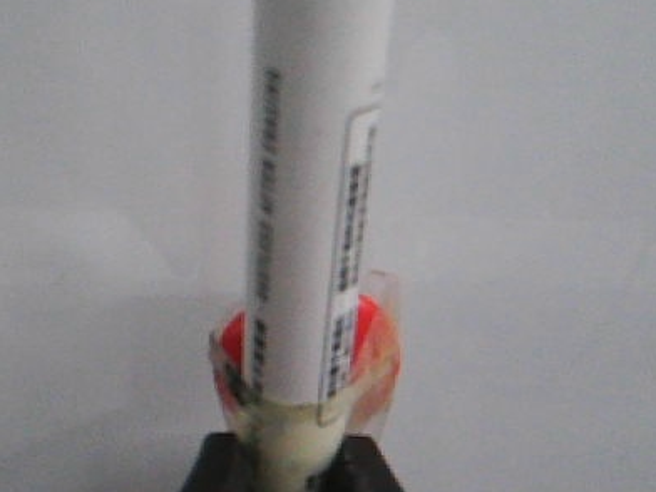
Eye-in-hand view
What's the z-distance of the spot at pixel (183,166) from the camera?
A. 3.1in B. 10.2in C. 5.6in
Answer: C. 5.6in
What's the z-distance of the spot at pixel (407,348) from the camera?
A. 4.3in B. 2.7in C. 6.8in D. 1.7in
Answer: C. 6.8in
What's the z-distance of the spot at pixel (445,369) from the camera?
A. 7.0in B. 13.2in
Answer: A. 7.0in
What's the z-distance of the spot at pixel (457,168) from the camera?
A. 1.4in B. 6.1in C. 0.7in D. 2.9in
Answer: B. 6.1in
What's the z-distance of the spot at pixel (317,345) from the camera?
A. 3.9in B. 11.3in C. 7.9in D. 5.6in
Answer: A. 3.9in
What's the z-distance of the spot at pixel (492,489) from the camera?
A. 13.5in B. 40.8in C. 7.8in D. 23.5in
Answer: C. 7.8in
